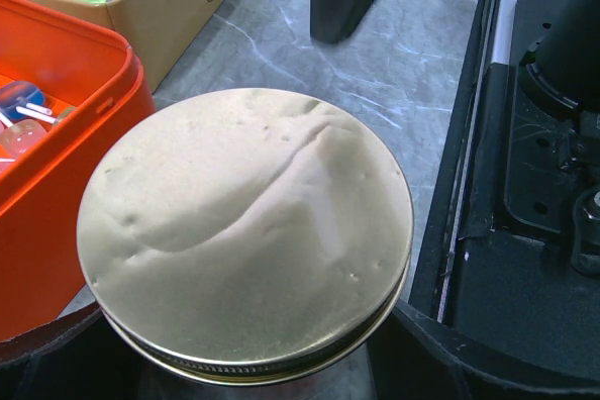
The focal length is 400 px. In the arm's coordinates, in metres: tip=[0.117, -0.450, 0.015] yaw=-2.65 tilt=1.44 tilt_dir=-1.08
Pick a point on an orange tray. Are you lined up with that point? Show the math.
Orange tray: pixel (17, 275)
Going straight down, the gripper lands at: (259, 291)
Error right in the image ≈ -0.075 m
Error up in the image ≈ -0.007 m (measured in the arm's xy plane; from this camera angle, the point appears above the landing spot)
Image right, in the arm's axes = (cos(yaw), sin(yaw)) = (cos(-2.65), sin(-2.65)) = (-0.882, -0.472)
Image up, in the arm's axes = (-sin(yaw), cos(yaw)) = (0.472, -0.882)
Move = error right × image right + error up × image up = -0.075 × (-0.882, -0.472) + (-0.007) × (0.472, -0.882) = (0.063, 0.042) m
New position = tip + move = (0.117, -0.450) + (0.063, 0.042) = (0.180, -0.408) m
Distance to move = √(0.063² + 0.042²) = 0.076 m
Lined up (within 0.02 m)? 0.076 ≥ 0.02, so no
